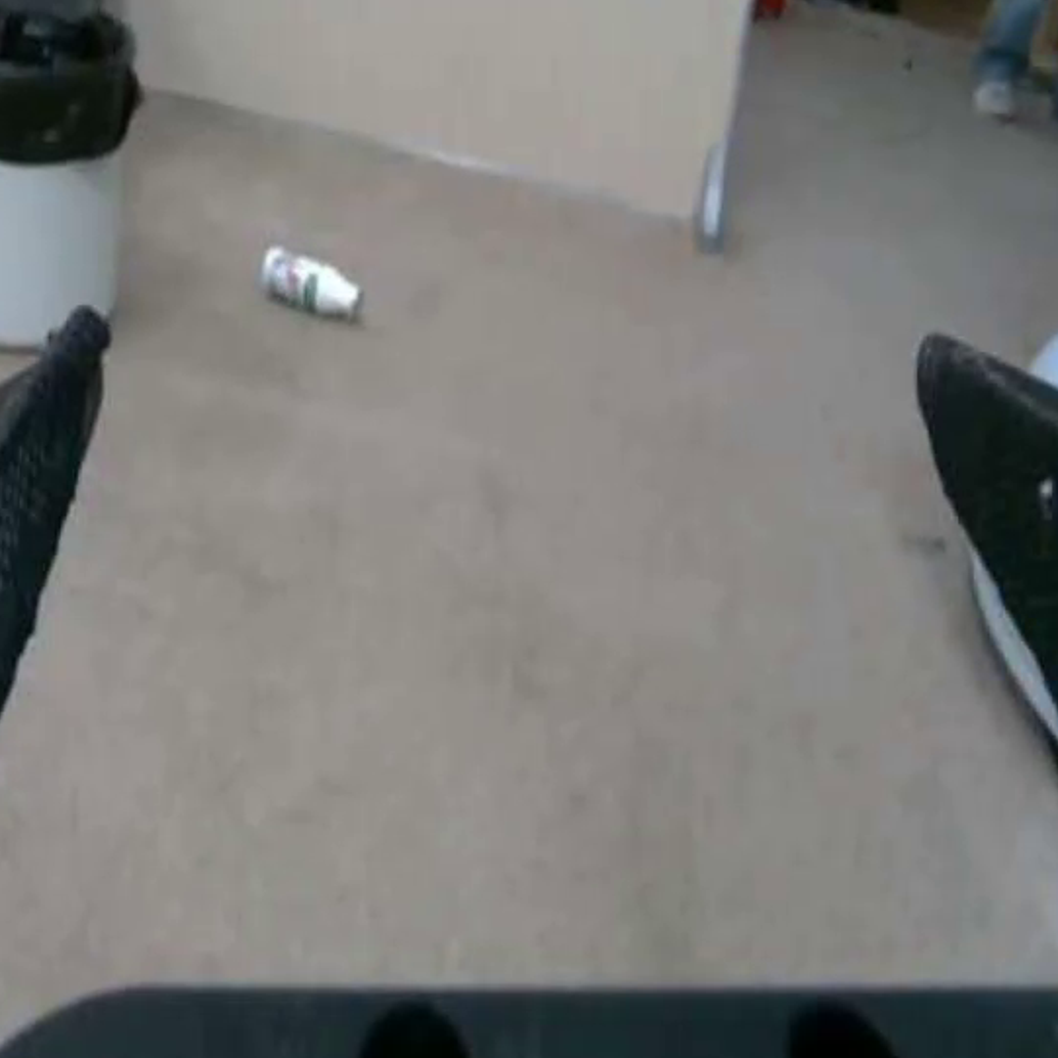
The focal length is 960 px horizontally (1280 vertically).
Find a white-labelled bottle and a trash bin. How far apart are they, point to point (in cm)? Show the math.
White-labelled bottle: at (309, 284), depth: about 129.3 cm
Trash bin: at (24, 171), depth: about 104.3 cm
Offset in the image plane: about 28.8 cm
Depth offset = 129.3 - 104.3 = 25.0 cm
Straight-line distance = sqrt(offset in the image plane^2 + depth offset^2) = sqrt(28.8^2 + 25.0^2) = 38.1 cm
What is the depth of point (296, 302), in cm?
130.9
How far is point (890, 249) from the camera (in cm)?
187.0
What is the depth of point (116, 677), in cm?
78.7
